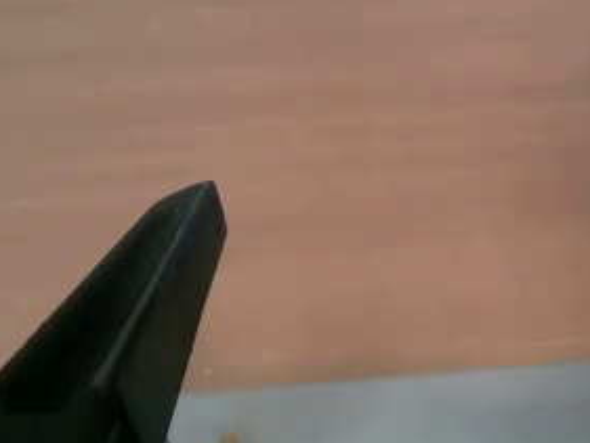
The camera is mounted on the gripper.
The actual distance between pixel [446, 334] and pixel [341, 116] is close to 22.3 centimetres.
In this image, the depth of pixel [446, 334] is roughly 36.5 centimetres.
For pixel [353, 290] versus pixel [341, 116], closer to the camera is pixel [353, 290].
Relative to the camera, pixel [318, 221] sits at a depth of 44.6 centimetres.
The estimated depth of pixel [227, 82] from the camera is 59.0 centimetres.
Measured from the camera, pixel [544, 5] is 63.3 centimetres away.
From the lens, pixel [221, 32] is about 66.0 centimetres away.
